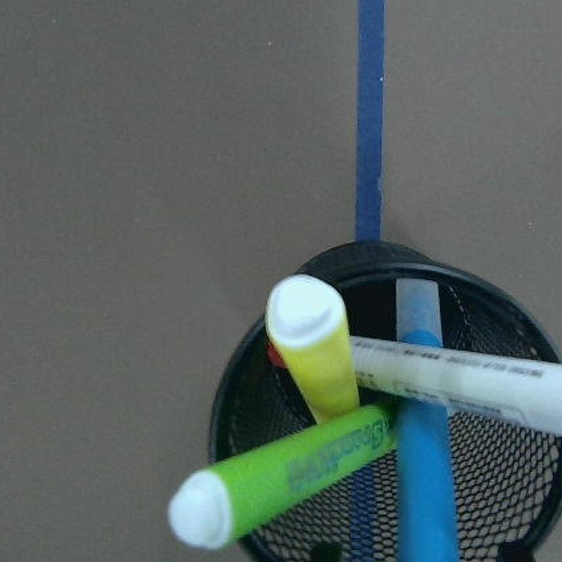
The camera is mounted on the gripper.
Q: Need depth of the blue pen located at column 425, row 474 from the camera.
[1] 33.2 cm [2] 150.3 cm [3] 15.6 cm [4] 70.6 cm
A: [3]
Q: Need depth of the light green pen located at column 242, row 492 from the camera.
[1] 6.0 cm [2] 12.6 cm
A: [2]
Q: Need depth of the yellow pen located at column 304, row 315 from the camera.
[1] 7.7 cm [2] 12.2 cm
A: [2]
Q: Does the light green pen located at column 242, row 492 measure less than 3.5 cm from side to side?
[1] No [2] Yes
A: [2]
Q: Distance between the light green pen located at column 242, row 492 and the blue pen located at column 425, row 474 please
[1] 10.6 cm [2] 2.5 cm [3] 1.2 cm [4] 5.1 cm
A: [4]
